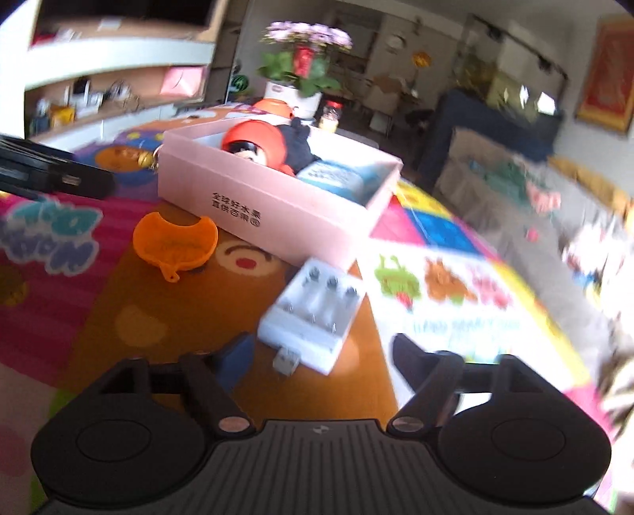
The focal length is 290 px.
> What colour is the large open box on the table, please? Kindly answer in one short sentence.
The large open box is pink.
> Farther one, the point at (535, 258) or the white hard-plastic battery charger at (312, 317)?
The point at (535, 258)
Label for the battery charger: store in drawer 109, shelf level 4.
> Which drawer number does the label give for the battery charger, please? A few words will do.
Drawer 109
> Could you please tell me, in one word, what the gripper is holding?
Nothing
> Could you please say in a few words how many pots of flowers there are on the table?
One pot of flowers
